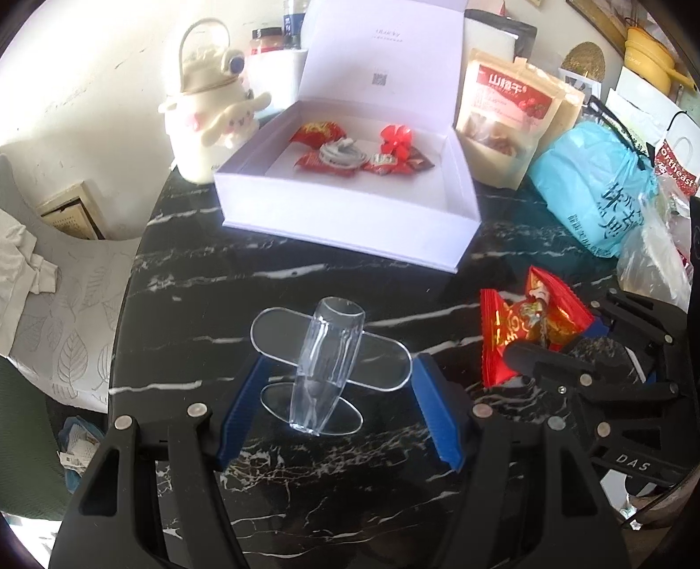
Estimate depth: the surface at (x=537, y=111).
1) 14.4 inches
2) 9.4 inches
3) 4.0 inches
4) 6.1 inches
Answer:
2
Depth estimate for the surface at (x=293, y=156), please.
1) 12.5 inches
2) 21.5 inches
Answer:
1
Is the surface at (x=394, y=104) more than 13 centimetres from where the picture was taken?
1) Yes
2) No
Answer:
1
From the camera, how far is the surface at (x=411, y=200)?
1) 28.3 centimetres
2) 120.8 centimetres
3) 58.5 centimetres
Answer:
1
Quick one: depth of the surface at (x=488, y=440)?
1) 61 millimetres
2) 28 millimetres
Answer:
1
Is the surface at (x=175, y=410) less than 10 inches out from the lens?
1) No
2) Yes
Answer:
2
